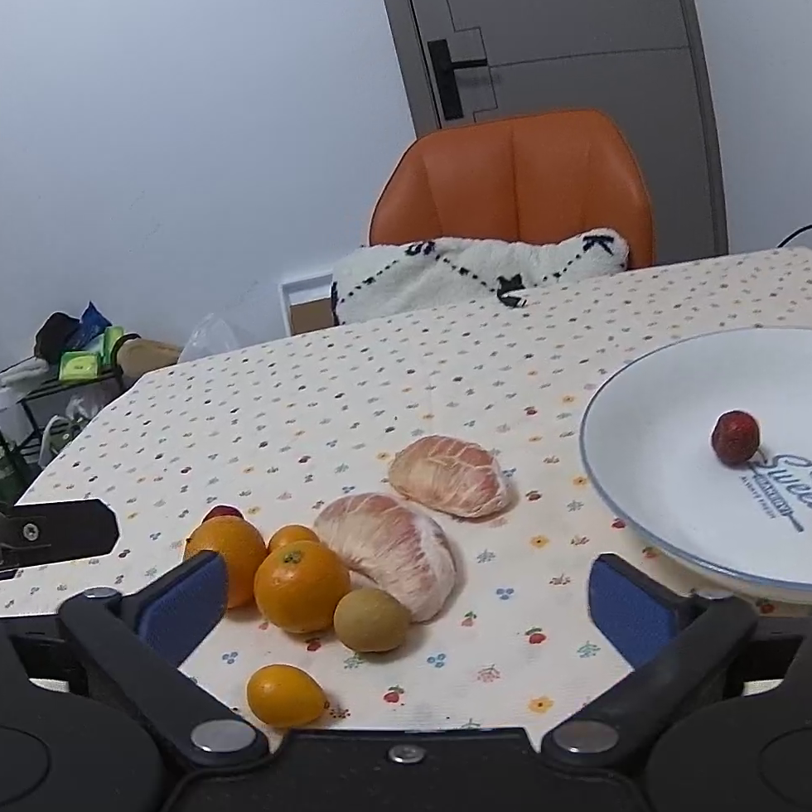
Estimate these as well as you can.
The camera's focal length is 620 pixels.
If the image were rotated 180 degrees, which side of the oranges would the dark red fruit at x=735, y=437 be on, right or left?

Left

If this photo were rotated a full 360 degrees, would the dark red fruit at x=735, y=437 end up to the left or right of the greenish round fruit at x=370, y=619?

Right

